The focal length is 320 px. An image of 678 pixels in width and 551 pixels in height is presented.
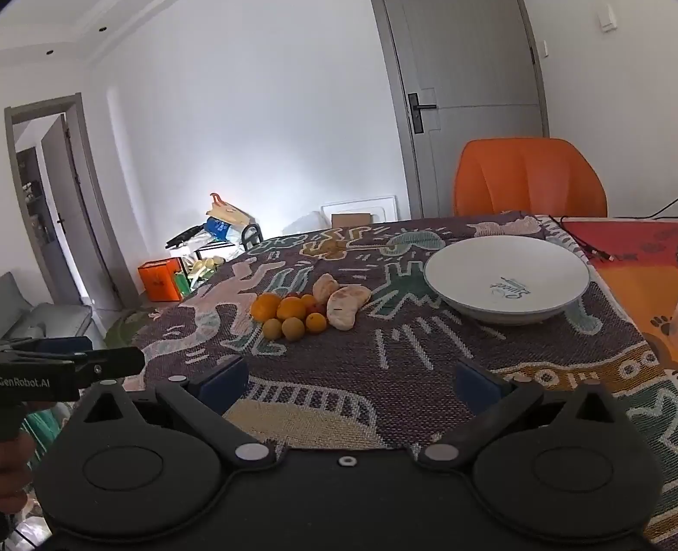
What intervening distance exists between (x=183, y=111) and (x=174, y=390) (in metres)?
2.435

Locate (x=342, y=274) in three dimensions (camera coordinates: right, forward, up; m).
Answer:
(0.006, 0.499, 0.001)

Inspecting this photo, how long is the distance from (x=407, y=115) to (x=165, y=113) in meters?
1.730

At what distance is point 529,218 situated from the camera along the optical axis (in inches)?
21.83

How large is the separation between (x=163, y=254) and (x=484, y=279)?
2699mm

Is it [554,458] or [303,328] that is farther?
[303,328]

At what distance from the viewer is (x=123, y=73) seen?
1.822m

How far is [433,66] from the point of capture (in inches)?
57.01

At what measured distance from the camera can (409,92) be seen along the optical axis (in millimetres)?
1553

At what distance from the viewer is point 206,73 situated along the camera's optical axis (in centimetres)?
174.0

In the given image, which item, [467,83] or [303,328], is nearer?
[303,328]

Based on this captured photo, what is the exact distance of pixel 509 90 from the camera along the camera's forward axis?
139.2 cm

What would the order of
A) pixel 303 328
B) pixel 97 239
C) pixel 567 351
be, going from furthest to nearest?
pixel 97 239 → pixel 303 328 → pixel 567 351

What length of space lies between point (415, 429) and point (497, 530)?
207 mm

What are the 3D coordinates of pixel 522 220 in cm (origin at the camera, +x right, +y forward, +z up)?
(35.8, 55.1, 10.9)

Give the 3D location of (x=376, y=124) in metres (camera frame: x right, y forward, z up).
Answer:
(0.210, 1.684, 0.856)

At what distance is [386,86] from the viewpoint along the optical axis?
1570mm

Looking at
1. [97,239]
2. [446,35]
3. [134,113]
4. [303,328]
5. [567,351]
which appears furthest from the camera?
[97,239]

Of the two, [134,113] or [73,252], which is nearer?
[134,113]

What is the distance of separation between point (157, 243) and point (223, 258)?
0.883m

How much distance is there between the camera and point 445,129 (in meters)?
1.598

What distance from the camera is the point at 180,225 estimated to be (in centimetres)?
232.4

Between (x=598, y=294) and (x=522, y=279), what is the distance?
107 mm
